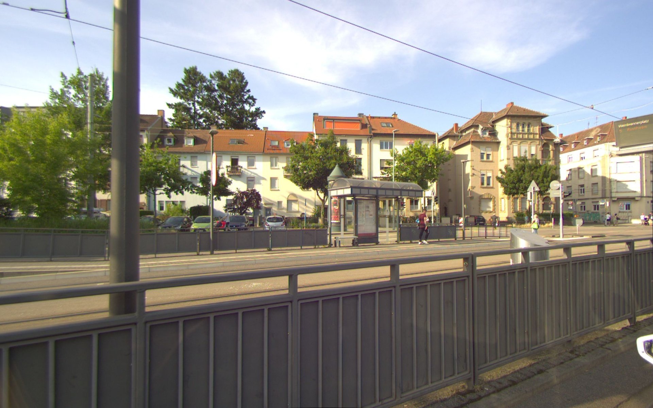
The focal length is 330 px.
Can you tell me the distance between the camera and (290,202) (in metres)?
48.6

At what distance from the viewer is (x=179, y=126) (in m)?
57.3

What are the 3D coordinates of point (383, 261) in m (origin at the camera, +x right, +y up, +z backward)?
(1.78, -1.72, -10.90)

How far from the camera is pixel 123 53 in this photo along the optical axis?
1.36 metres

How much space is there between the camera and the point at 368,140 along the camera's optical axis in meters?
49.7

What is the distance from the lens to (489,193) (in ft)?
170

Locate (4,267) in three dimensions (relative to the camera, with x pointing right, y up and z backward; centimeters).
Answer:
(-766, -138, -791)

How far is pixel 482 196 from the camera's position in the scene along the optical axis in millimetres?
51850

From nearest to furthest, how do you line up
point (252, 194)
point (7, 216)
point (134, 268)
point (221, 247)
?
point (134, 268)
point (221, 247)
point (7, 216)
point (252, 194)

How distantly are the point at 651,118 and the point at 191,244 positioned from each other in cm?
1363

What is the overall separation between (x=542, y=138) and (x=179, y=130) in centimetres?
5487

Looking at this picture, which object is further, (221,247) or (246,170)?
(246,170)

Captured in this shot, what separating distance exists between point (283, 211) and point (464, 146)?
29.9m

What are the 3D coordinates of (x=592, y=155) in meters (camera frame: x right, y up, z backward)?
(50.51, 9.32, -64.09)

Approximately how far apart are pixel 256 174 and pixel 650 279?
46.3 metres

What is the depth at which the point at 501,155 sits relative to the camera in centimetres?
5075

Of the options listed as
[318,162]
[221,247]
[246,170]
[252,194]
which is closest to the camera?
[221,247]

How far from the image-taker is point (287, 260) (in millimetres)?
10923

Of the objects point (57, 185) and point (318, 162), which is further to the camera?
point (318, 162)

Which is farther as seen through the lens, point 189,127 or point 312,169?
point 189,127

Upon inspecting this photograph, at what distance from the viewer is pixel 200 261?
32.6ft

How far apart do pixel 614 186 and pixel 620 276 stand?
246ft

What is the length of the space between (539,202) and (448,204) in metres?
13.6
